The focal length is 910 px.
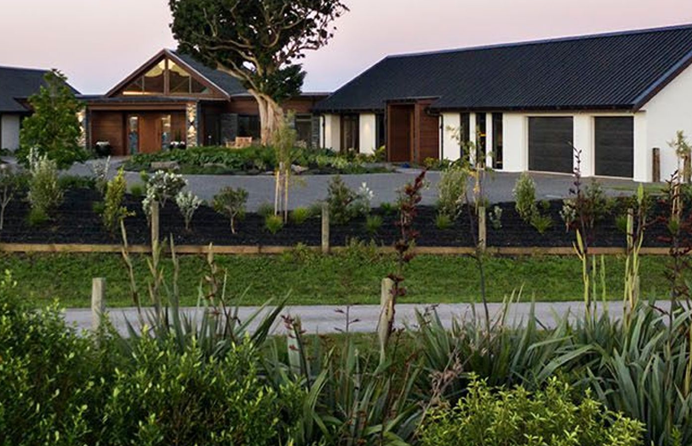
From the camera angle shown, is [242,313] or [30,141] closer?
[242,313]

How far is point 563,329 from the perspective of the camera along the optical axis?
6.60 m

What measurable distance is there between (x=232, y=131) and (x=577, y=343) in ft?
144

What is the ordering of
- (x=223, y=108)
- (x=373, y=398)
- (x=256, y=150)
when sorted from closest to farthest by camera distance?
(x=373, y=398), (x=256, y=150), (x=223, y=108)

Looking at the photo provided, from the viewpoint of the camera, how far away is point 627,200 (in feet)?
63.7

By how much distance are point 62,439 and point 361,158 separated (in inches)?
1404

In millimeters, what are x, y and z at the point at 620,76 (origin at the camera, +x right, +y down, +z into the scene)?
(9570, -5231, 33170)

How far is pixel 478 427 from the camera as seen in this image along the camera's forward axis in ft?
14.7

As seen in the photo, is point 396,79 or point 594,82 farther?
point 396,79

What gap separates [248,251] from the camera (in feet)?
52.7

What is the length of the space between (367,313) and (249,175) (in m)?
22.5

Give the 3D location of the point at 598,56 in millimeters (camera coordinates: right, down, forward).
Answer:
(9495, -6356, 35551)

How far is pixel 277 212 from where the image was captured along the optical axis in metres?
18.7

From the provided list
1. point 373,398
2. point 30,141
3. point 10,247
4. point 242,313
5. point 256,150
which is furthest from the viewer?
point 256,150

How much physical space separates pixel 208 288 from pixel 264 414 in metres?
1.36

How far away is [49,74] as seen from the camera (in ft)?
98.5

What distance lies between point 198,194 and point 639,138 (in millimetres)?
15254

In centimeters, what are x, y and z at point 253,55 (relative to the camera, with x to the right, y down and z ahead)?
(-470, -856, 4582)

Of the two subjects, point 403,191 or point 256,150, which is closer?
point 403,191

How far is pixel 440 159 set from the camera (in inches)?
1495

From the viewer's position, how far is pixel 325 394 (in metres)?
5.62

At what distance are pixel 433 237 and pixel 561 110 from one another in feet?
58.8

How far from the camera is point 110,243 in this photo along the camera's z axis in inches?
620
